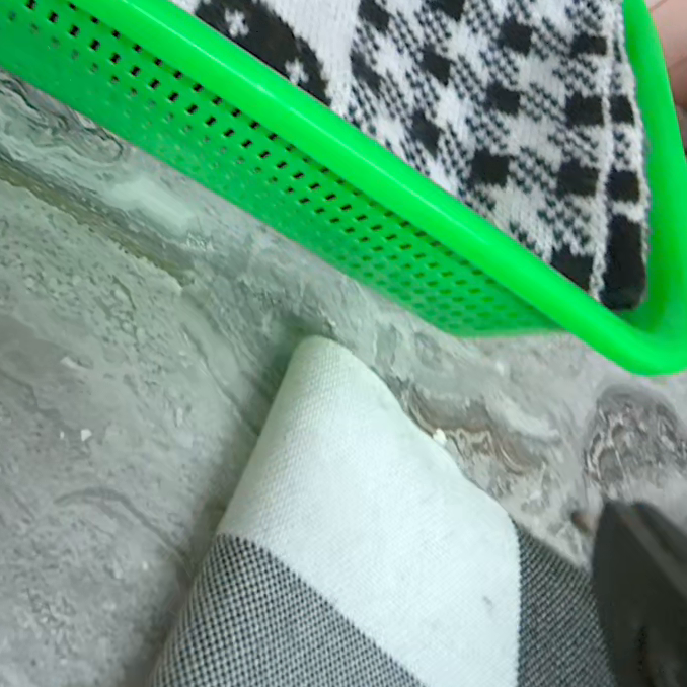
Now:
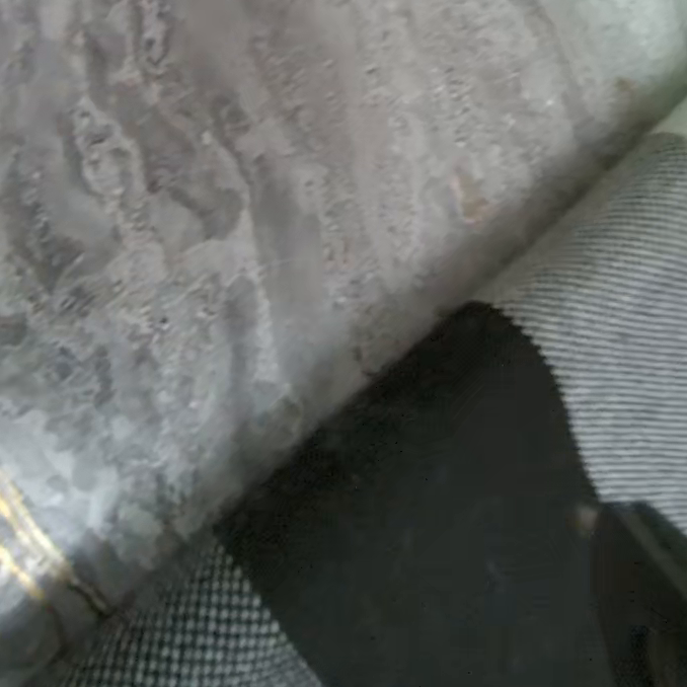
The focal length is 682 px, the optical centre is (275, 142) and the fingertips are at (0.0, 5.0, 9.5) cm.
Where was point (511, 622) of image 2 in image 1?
out of view
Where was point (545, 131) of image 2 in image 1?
[149, 595]
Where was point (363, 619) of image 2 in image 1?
out of view
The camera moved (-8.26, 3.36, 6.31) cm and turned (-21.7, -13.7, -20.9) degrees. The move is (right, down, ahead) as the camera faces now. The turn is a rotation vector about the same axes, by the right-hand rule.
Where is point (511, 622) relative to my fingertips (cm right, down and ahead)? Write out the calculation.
Match in image 1: out of view, so can't triangulate
Depth by eye ≈ 14.6 cm
Right of the camera ≈ 5.1 cm
Down from the camera ≈ 9.6 cm
From the fingertips = (right, down, depth) − fingertips = (5.1, 9.6, 14.6) − (0.0, 5.0, 9.5) = (5.1, 4.6, 5.1) cm
Between the fingers? no
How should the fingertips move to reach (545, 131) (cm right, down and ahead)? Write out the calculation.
Match in image 1: (149, 595)
Lens distortion: small
Without the rotation = (149, 595) rotated by (21.7, 13.7, 20.9) degrees = (233, 249)
Parallax in x = 233 − 545 = -312 px
Pixels from centre = 233 − 275 = -42 px
Depth = (focal length × move right − pixels from centre × move ahead) ÷ parallax = (682 × (-8.26) − (-42) × 6.31) ÷ (-312) = (-5633.32 − (-265.02)) ÷ (-312) = -5368.3 ÷ (-312) = 17.2 cm
Right of the camera = (x − centre x) × depth ÷ focal length = (545 − 275) × 17.2 ÷ 682 = 6.8 cm
Down from the camera = (y − centre y) × depth ÷ focal length = (131 − 142) × 17.2 ÷ 682 = -0.3 cm
From the fingertips = (right, down, depth) − fingertips = (6.8, -0.3, 17.2) − (0.0, 5.0, 9.5) = (6.8, -5.3, 7.7) cm
Between the fingers? no
